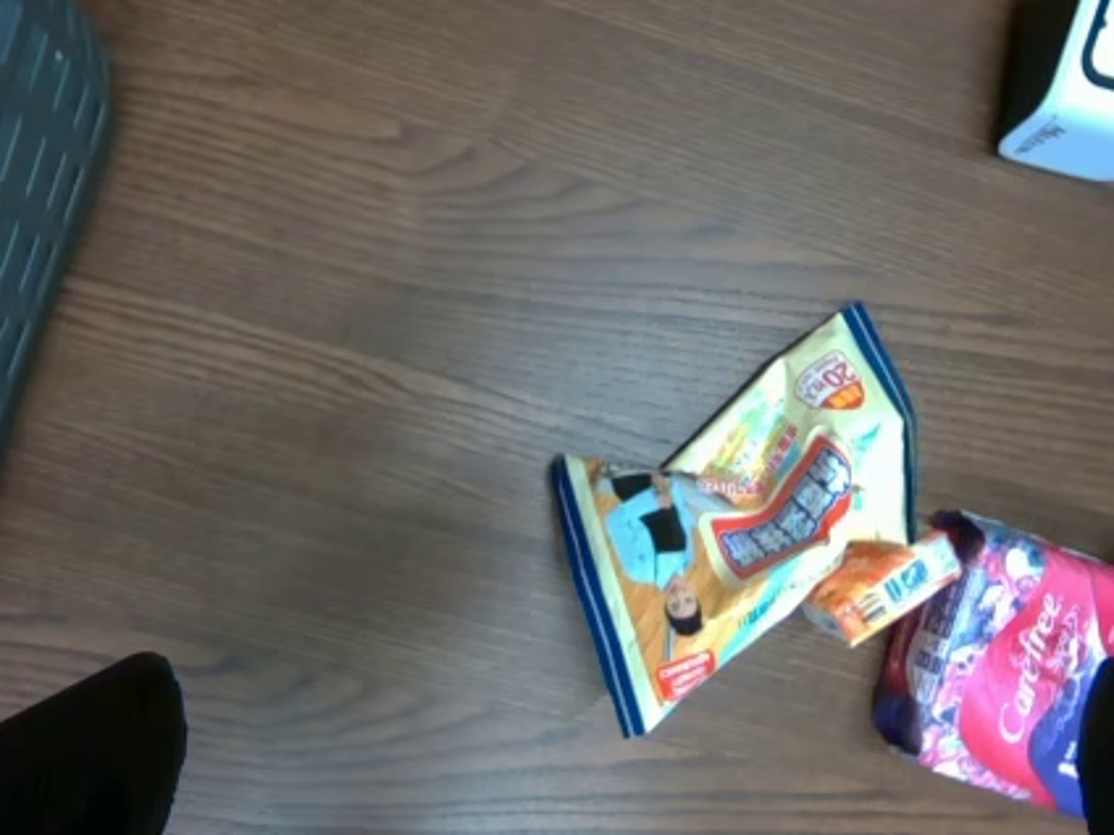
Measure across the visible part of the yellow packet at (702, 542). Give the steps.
Real size: about 19.4 cm
Edge pixels: (584, 605), (912, 432)
Apparent size = sqrt((912 - 584)^2 + (605 - 432)^2) = 371 px
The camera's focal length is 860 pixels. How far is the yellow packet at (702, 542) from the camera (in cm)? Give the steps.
Distance from the camera = focal length * real size / apparent size = 860 * 19.4 / 371 = 45.0 cm
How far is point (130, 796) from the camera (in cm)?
8.7
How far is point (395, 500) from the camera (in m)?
0.44
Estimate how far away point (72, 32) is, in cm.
34.3
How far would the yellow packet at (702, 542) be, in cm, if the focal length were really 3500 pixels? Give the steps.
Distance from the camera = focal length * real size / apparent size = 3500 * 19.4 / 371 = 183.0 cm
